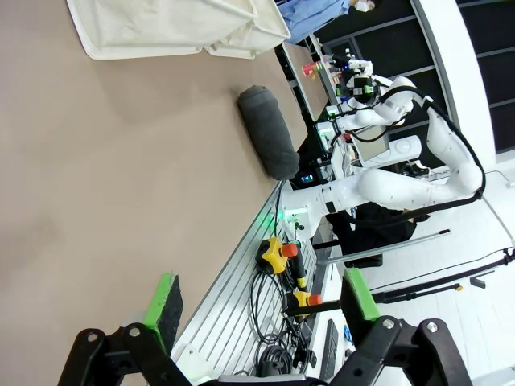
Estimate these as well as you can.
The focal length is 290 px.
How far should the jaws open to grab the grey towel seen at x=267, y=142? 8.2 centimeters
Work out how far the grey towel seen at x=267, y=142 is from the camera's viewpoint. 59.6 centimeters
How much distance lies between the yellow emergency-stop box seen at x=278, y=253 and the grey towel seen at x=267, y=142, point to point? 33.9 centimeters
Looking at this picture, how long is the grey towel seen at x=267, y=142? 21.4 centimeters
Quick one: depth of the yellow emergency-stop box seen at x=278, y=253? 79.9 centimeters
